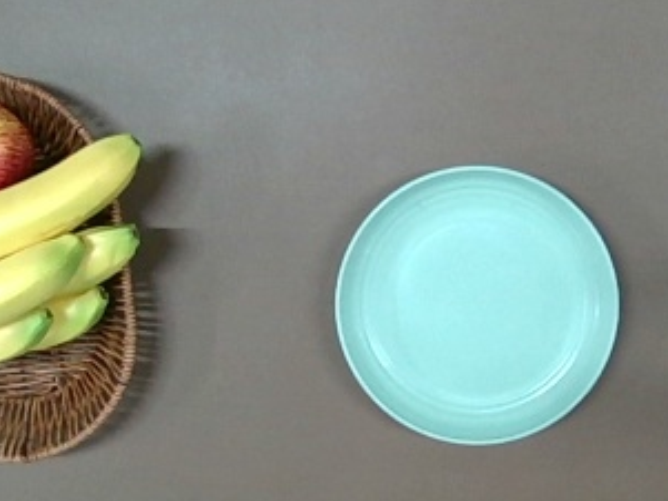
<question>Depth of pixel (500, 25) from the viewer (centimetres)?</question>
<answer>59.7</answer>
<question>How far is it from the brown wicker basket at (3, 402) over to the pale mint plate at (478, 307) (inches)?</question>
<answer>14.3</answer>
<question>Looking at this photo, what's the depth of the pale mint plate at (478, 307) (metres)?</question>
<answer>0.614</answer>
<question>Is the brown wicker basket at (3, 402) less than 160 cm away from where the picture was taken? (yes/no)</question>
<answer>Yes</answer>
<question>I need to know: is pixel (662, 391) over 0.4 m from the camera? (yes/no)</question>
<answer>Yes</answer>
